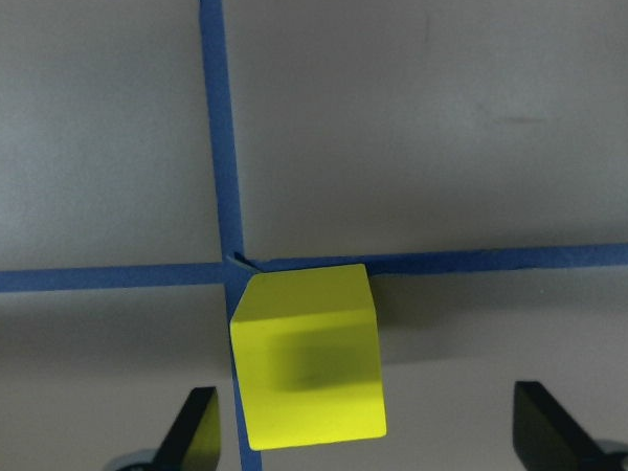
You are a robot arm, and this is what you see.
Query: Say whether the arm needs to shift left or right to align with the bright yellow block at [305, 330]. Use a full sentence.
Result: In this image, the bright yellow block at [305, 330] sits on the gripper's left.
